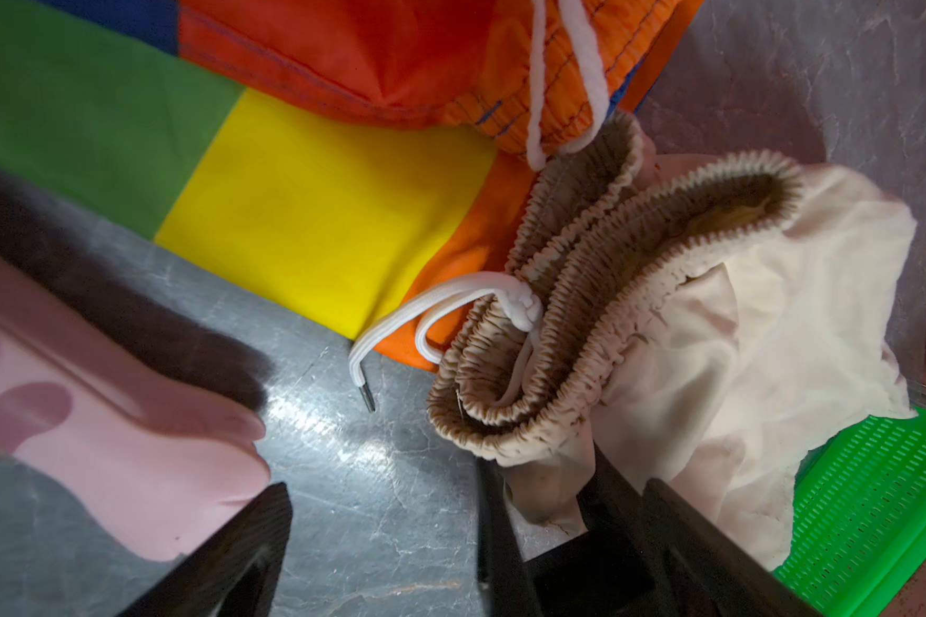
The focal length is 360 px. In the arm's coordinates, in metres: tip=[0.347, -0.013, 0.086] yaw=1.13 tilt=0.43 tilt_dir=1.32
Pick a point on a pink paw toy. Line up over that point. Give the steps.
Pink paw toy: at (117, 450)
Spot straight below the gripper: (390, 357)
Error right in the picture ≈ -0.084 m
Error up in the picture ≈ 0.009 m, after correcting for the viewing angle (in raw pixels, the point is below the landing spot)
Picture right, in the arm's axes = (cos(yaw), sin(yaw)) = (cos(1.13), sin(1.13)) = (0.427, 0.904)
Picture up, in the arm's axes = (-sin(yaw), cos(yaw)) = (-0.904, 0.427)
Move = error right × picture right + error up × picture up = -0.084 × (0.427, 0.904) + 0.009 × (-0.904, 0.427) = (-0.044, -0.072) m
New position = tip + move = (0.347, -0.013) + (-0.044, -0.072) = (0.303, -0.085) m
Distance to move = √((-0.044)² + (-0.072)²) = 0.084 m
Lined up to begin with (within 0.02 m)? 0.084 ≥ 0.02, so no
